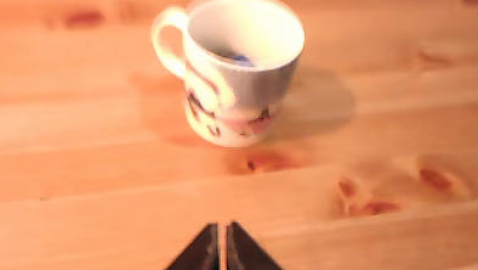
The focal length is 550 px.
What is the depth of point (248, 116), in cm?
37.7
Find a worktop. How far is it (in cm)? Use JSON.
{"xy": [26, 175], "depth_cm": 37.1}
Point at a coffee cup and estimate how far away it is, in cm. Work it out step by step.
Position in the image: (233, 66)
Endpoints: (184, 86), (303, 38)
Size in the image = √((303 - 184)² + (86 - 38)²) = 128 px
Real size ≈ 8.8 cm
Depth = focal length · real size / size in the image = 550 · 8.8 / 128 = 37.8 cm
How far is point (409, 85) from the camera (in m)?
0.472
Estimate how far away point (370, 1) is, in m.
0.563
